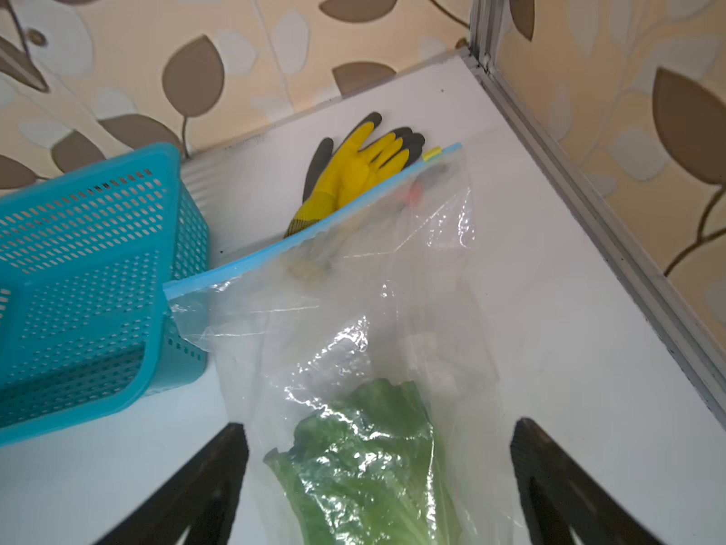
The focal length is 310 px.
distance gripper fingertips→the yellow glove located at column 359, row 169?
1) 0.212 meters 2) 0.335 meters
2)
